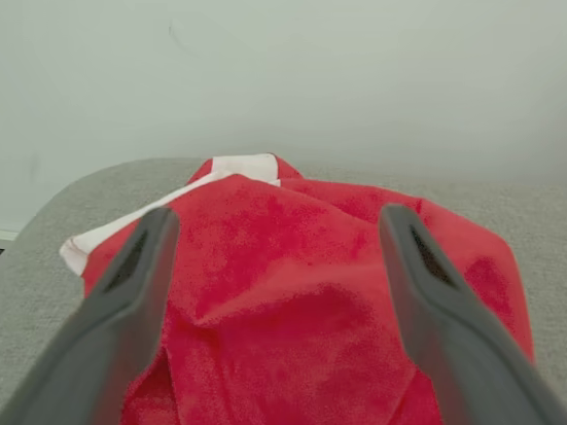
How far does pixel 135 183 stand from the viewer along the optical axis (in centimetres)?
29.4

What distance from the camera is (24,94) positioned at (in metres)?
0.56

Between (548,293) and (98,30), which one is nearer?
(548,293)

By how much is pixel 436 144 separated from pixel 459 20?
0.439 ft

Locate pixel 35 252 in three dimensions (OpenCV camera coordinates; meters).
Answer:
(-0.125, 0.020, 0.258)

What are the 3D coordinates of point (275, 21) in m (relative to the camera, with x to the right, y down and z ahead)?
(-0.007, -0.171, 0.440)

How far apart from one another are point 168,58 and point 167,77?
0.077ft

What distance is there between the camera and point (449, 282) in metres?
0.09

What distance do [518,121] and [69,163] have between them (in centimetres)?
50.6

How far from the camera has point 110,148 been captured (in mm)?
597

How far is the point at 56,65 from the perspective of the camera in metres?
0.52

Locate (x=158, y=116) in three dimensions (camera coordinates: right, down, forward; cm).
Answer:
(-13.5, -10.4, 54.5)

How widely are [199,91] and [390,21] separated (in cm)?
20.1

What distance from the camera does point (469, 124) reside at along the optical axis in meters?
0.49

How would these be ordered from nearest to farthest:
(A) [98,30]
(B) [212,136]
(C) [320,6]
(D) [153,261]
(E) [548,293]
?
(D) [153,261] → (E) [548,293] → (C) [320,6] → (A) [98,30] → (B) [212,136]

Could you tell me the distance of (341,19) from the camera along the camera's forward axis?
42.9 cm

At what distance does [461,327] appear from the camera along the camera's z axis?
0.08 meters

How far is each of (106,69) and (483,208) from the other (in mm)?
401

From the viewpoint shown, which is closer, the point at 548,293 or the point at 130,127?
the point at 548,293

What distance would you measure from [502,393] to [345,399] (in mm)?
83

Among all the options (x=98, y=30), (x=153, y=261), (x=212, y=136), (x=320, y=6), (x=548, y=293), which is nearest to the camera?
(x=153, y=261)

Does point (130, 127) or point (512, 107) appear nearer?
point (512, 107)

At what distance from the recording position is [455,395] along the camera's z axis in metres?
0.07
